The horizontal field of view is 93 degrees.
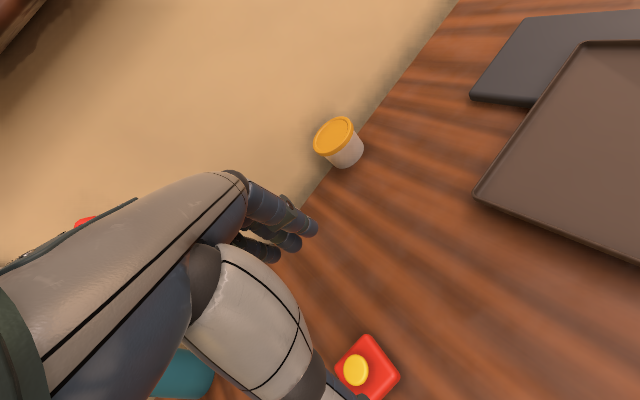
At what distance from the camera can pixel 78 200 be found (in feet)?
1.249

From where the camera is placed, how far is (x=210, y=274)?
77 millimetres

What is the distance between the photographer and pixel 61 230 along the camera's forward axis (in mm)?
382

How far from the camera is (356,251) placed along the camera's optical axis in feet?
1.366

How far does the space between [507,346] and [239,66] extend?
17.79 inches

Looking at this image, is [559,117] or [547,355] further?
[559,117]

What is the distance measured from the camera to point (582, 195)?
0.277 m

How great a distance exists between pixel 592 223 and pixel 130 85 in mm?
501

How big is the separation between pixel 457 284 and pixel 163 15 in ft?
1.484

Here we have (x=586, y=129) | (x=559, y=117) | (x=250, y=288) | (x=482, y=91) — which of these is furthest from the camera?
(x=482, y=91)

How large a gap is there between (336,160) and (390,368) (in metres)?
0.304

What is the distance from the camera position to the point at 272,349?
8.1 centimetres

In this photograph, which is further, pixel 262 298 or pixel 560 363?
pixel 560 363

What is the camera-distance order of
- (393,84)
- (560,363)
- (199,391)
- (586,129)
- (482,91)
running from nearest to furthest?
1. (560,363)
2. (586,129)
3. (482,91)
4. (199,391)
5. (393,84)

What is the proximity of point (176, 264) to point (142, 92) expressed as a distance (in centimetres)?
38.7

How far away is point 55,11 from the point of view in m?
0.310

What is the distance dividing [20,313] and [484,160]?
41.3 centimetres

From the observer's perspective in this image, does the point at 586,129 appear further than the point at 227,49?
No

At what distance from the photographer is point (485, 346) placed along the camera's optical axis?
0.919ft

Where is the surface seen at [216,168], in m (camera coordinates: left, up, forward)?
(0.158, 0.048, 0.463)

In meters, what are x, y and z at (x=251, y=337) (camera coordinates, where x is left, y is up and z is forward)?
(0.018, -0.035, 0.078)

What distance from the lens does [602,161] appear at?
280mm

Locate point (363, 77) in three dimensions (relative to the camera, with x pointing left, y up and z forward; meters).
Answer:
(-0.079, 0.222, 0.551)
